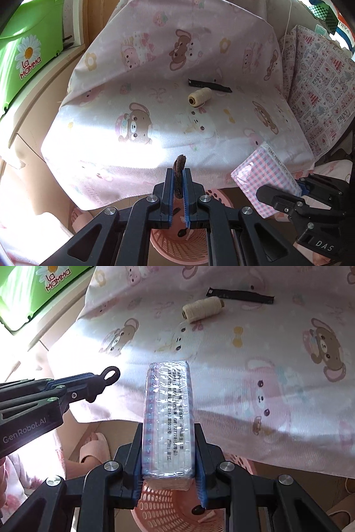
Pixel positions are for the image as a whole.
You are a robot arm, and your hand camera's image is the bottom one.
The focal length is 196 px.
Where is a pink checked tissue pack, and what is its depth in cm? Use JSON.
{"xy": [169, 415], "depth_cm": 10.2}
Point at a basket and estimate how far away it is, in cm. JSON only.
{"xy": [179, 527], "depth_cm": 36.1}
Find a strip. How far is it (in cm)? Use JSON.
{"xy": [241, 295], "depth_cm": 24.9}
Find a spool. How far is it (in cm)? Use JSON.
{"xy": [202, 309], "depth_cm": 22.8}
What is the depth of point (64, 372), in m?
0.29
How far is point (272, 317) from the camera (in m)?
0.21
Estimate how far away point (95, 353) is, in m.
0.26
